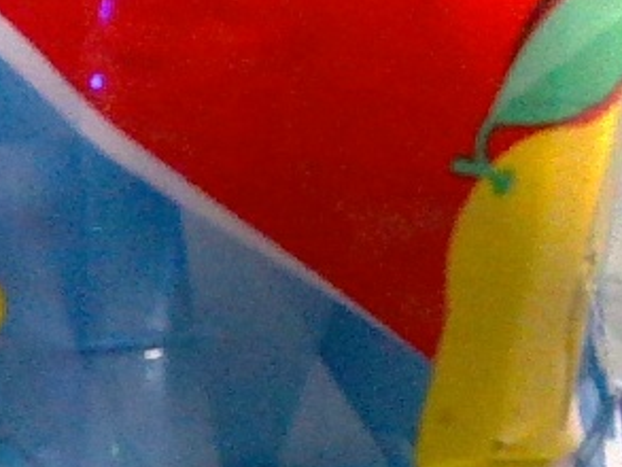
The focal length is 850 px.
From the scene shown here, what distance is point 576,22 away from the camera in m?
0.070

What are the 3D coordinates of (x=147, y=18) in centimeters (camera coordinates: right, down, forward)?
(-1.2, -1.6, 6.3)

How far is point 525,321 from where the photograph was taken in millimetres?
71

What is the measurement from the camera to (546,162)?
7.0cm

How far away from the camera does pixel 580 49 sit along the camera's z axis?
0.070 meters

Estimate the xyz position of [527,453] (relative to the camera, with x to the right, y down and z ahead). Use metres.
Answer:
(0.017, 0.018, 0.069)

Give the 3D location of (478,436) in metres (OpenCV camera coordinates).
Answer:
(0.013, 0.016, 0.068)

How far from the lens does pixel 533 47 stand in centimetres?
6.9

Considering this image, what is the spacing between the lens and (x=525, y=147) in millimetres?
70

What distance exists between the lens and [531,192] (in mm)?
70

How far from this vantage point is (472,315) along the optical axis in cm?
6.9

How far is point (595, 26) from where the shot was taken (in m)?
0.071
